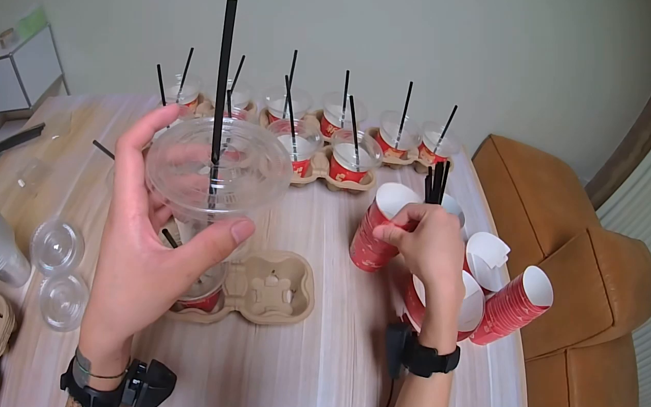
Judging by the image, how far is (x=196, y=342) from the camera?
1.241ft

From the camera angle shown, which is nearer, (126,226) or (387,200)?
(126,226)

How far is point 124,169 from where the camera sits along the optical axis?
16.9 centimetres

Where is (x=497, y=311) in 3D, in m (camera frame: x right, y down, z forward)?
(0.275, 0.158, 0.421)

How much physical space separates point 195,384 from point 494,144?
6.345 ft

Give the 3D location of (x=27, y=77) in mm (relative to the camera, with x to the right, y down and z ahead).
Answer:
(-1484, -715, 987)

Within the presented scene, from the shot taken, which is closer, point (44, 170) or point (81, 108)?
point (44, 170)

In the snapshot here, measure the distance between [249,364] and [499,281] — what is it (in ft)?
1.645

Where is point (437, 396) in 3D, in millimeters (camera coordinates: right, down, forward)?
(137, 212, 296)

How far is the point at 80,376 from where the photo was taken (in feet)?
0.527

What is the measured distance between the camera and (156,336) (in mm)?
366

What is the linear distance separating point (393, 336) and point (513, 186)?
5.053 ft

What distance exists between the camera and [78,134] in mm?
548

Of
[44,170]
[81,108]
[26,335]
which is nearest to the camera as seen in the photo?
[26,335]

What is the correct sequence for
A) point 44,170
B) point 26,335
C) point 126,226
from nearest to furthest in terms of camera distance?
1. point 126,226
2. point 26,335
3. point 44,170

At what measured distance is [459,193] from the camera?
2.313ft

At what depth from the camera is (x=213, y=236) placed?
0.183 meters

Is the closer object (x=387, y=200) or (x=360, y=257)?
(x=387, y=200)

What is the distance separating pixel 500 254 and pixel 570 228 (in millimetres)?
1041

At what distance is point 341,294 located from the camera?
47.7 cm

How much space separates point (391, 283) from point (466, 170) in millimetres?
413

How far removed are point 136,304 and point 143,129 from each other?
0.112 m

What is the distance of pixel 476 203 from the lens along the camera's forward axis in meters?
0.694
